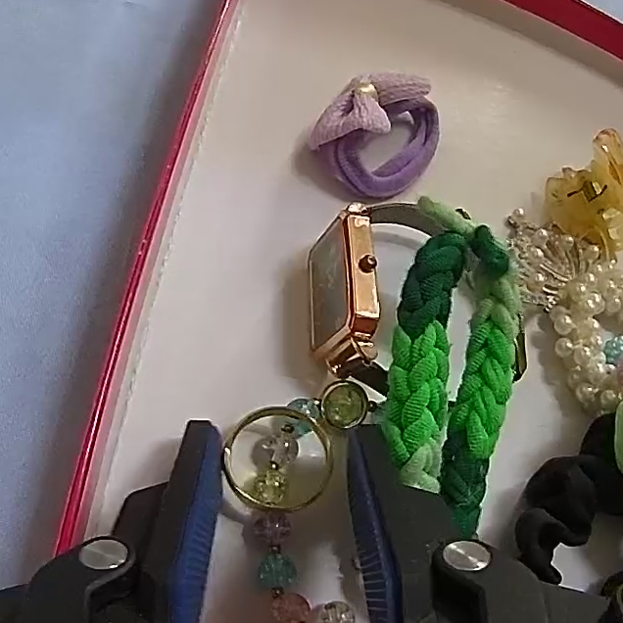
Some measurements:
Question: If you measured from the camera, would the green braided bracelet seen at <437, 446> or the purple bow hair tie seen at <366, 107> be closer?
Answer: The green braided bracelet is nearer.

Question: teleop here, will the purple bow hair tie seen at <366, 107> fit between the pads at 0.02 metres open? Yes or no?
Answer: No.

